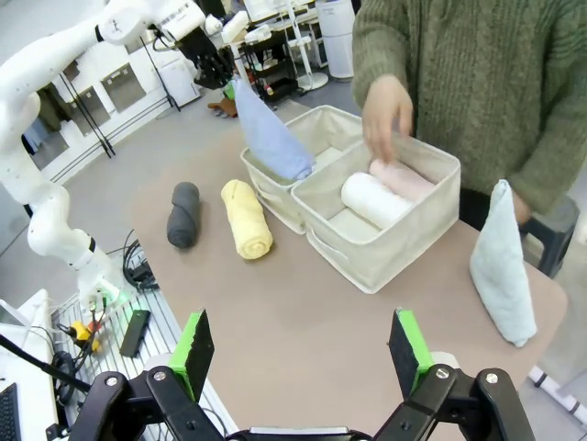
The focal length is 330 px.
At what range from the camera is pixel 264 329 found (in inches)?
24.35

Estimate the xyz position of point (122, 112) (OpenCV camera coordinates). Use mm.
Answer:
(-2268, -1526, 3830)

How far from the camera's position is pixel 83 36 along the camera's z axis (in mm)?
481

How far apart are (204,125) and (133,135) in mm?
1263

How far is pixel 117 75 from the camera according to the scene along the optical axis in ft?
11.657

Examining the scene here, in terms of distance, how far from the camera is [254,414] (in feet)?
1.668

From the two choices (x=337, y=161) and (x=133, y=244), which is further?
(x=133, y=244)

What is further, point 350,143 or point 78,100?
point 78,100

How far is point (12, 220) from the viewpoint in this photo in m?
3.223

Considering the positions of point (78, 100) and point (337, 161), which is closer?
point (337, 161)

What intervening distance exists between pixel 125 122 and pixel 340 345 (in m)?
4.406

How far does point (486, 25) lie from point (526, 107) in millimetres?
164

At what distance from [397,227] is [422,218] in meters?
0.069

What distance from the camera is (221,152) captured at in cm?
111.1

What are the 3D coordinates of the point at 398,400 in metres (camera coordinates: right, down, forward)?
(0.165, 0.272, 0.462)

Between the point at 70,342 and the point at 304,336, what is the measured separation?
843mm

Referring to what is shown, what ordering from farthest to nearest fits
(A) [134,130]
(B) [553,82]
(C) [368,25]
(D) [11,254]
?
(A) [134,130] → (D) [11,254] → (C) [368,25] → (B) [553,82]

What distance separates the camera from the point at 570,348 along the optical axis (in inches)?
42.47

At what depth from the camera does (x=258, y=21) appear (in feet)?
9.998

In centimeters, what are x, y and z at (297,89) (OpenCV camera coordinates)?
(3.8, -143.1, 325.2)

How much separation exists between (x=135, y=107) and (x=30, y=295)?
2715 mm

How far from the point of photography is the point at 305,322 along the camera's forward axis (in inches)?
23.87

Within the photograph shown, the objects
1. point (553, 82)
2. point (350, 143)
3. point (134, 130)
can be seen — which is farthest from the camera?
point (134, 130)
